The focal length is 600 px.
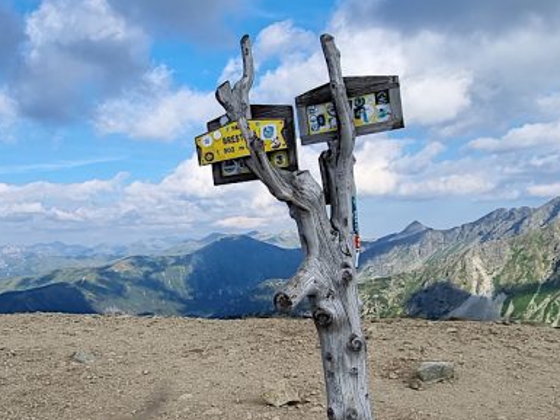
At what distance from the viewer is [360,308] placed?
11.8 metres

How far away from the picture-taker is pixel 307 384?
19.5 metres

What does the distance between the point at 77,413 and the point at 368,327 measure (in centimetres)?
1447

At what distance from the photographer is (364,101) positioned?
11805 mm

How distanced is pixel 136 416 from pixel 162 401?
143cm

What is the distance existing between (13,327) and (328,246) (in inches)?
917

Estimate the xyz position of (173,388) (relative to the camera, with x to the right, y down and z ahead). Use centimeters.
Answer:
(-343, 570, 1856)

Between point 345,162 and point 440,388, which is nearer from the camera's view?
point 345,162

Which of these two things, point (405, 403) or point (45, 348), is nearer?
point (405, 403)

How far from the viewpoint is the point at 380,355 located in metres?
23.5

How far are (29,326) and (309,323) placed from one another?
550 inches

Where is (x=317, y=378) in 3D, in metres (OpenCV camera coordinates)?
(0.96, 5.53, 20.23)

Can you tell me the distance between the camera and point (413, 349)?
79.6 ft

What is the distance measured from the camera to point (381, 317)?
3083 centimetres

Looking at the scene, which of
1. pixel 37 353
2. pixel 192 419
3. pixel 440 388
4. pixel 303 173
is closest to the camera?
pixel 303 173

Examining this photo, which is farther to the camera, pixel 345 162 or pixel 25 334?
pixel 25 334

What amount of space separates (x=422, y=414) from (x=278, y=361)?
6.96m

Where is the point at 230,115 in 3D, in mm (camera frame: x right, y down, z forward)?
(-1051, -1719, 11566)

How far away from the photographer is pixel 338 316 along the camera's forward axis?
1098cm

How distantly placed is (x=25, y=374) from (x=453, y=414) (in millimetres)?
13606

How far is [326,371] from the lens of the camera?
11.1 metres

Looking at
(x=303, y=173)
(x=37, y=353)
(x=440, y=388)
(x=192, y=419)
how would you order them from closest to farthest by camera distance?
(x=303, y=173) < (x=192, y=419) < (x=440, y=388) < (x=37, y=353)

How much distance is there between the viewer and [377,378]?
2028 centimetres
